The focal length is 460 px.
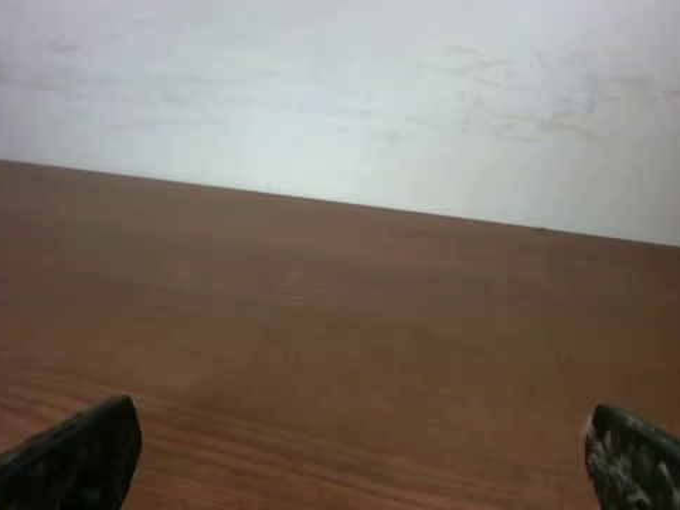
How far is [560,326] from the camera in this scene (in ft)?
1.341

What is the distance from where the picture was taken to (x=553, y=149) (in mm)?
544

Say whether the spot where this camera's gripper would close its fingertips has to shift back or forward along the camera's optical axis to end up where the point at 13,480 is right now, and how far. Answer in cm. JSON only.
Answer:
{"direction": "back", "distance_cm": 3.0}

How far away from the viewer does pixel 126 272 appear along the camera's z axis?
0.467m

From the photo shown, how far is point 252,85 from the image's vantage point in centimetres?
59.8

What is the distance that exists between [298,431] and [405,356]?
0.359 ft

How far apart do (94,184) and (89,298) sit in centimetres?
30.1

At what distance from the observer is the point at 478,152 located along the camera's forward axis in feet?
1.860

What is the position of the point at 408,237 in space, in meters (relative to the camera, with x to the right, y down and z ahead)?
(0.084, -0.022, 0.557)

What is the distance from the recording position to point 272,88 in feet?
1.948

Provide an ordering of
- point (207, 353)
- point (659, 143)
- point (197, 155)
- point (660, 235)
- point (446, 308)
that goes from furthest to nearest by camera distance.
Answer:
point (197, 155) → point (660, 235) → point (659, 143) → point (446, 308) → point (207, 353)

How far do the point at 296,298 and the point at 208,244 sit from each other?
0.148m

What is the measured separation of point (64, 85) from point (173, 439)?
1.908ft

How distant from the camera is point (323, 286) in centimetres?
45.5

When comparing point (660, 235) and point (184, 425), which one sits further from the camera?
point (660, 235)

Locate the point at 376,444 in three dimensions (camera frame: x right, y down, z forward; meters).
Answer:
(0.024, 0.121, 0.294)

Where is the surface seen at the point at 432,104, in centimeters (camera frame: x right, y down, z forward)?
(11.4, -18.4, 55.4)

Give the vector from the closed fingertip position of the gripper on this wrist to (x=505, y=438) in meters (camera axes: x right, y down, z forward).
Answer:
(0.104, 0.087, 0.204)

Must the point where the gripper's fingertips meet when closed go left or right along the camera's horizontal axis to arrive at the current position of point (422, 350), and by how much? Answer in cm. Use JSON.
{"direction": "right", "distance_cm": 6.3}

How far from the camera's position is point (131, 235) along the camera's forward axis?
0.537 metres

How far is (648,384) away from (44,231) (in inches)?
24.40

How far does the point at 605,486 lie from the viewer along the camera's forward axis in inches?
3.33

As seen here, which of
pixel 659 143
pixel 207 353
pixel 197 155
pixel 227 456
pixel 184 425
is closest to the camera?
pixel 227 456

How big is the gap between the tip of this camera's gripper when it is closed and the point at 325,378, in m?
0.257

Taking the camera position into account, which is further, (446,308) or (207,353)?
(446,308)

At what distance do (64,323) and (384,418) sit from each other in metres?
0.277

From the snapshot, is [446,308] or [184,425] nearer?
[184,425]
